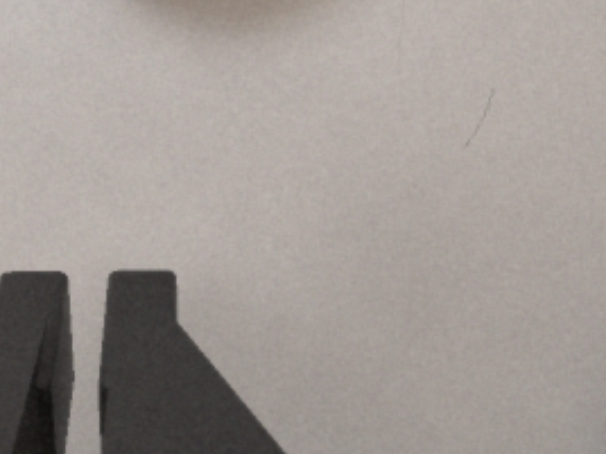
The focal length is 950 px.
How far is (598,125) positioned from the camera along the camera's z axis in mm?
179

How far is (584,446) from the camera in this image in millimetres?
166

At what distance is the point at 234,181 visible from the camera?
16.7cm

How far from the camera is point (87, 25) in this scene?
16.9 cm

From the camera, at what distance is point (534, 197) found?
0.571 feet

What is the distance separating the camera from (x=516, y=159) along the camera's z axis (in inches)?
6.89
